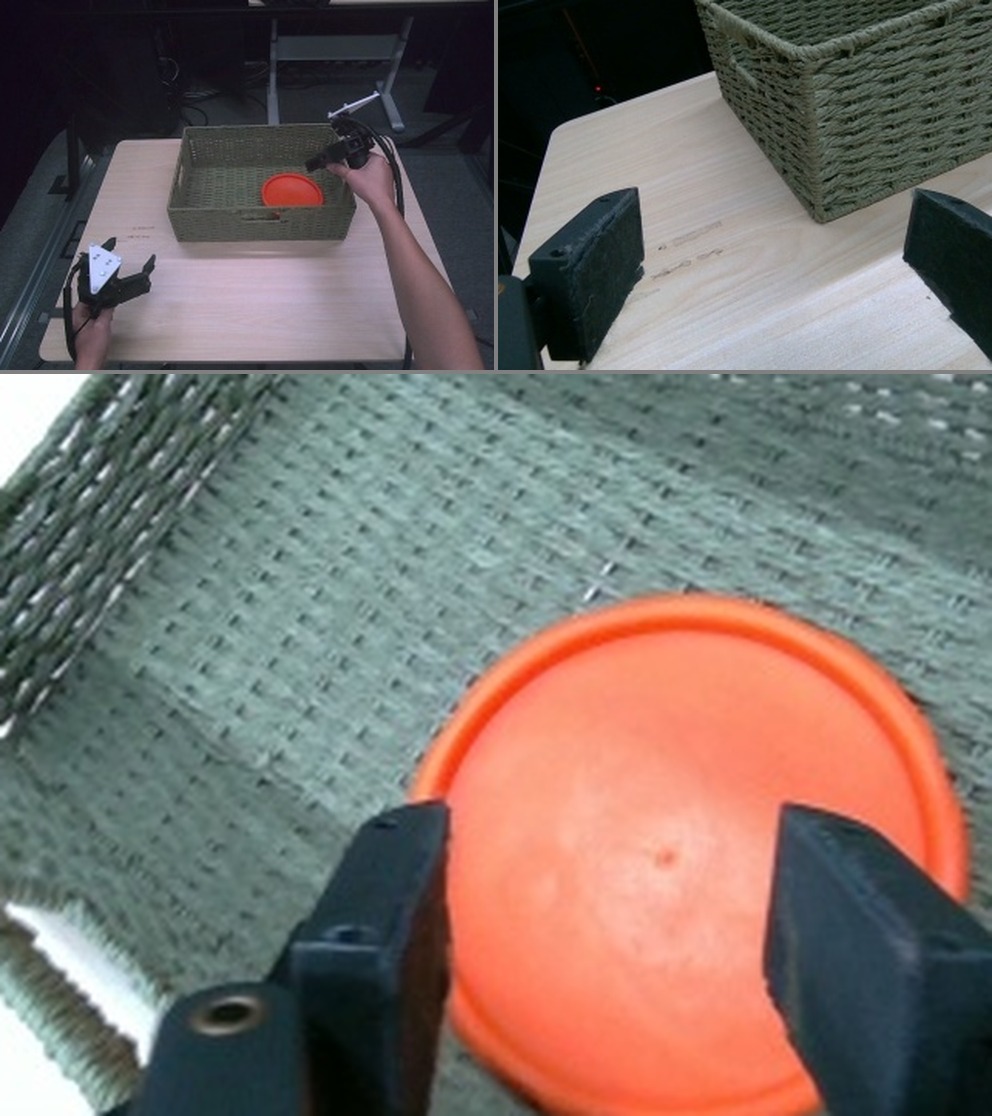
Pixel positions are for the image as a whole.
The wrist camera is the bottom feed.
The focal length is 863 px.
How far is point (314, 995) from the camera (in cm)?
7.1
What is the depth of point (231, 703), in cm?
32.7
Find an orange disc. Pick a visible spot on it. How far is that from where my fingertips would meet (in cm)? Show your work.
Where the fingertips would meet: pixel (592, 853), depth ≈ 11.2 cm
Orange disc: pixel (689, 853), depth ≈ 23.1 cm
Ahead = object depth - fingertip depth = 23.1 - 11.2 = 11.9 cm
Right of the fingertips ≈ 3.5 cm
Down from the fingertips ≈ 0.7 cm
Distance = sqrt(ahead^2 + right^2 + down^2) = sqrt(11.9^2 + 3.5^2 + 0.7^2) = 12.4 cm
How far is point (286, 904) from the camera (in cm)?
29.3
